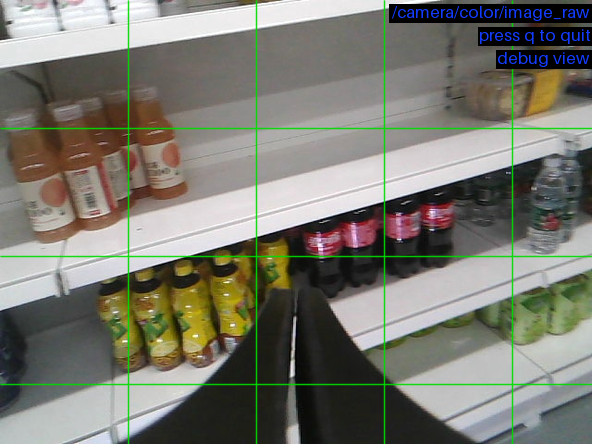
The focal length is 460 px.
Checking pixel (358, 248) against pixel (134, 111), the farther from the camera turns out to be pixel (358, 248).
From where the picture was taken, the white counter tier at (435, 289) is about 98.6 cm away.
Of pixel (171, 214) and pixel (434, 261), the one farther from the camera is pixel (434, 261).
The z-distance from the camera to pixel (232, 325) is 84.4 cm.
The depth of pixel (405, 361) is 114.9 cm.
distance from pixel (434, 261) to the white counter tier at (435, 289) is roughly 7.3 cm
